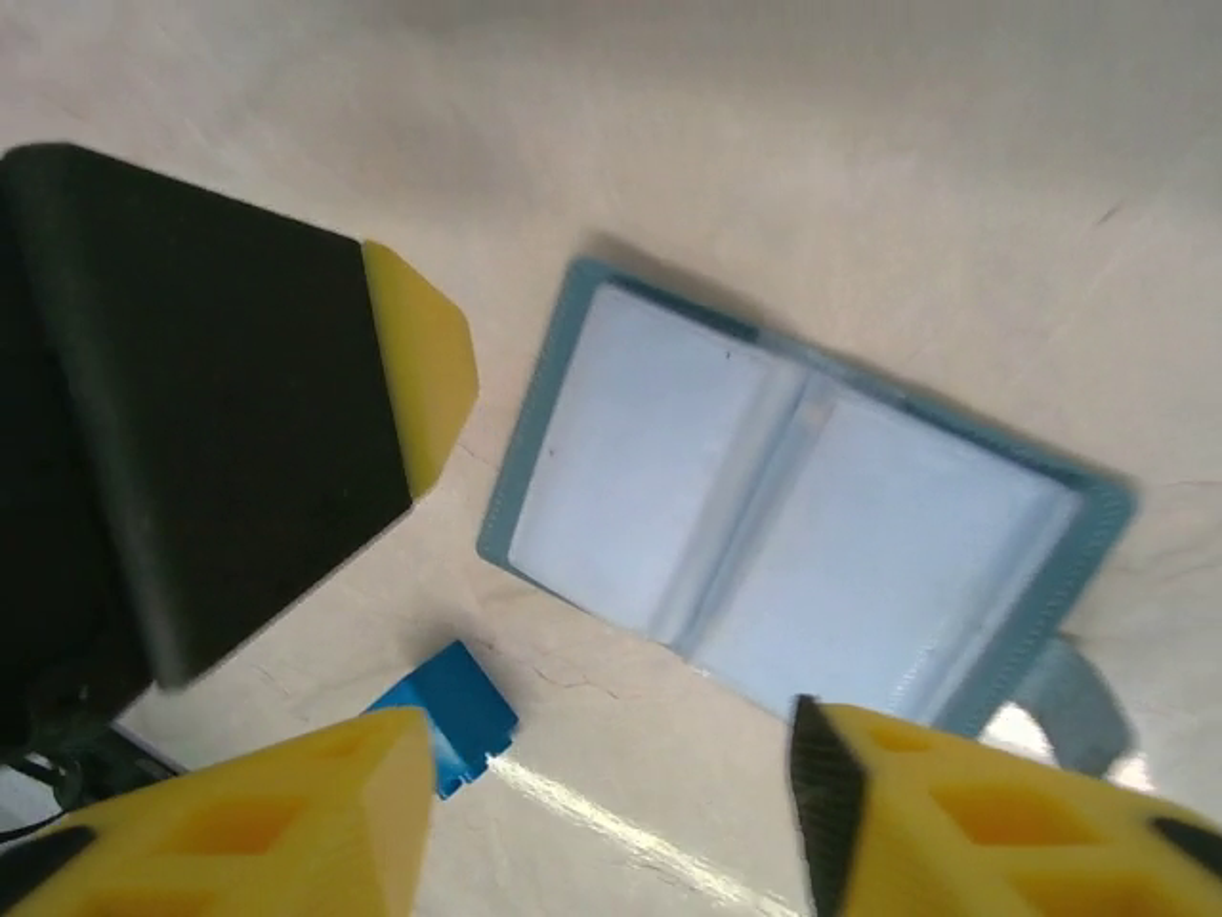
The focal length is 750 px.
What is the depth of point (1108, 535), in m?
0.180
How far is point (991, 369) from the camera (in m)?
0.185
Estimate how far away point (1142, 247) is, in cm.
16.6
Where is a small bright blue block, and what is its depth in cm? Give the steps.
Pixel: (472, 721)
Edges: (413, 673), (486, 764)
Span in pixels = sqrt((486 - 413)^2 + (764 - 673)^2) = 117 px
True span ≈ 4.1 cm
Depth = focal length * true span / span in pixels = 750 * 4.1 / 117 = 26.3 cm
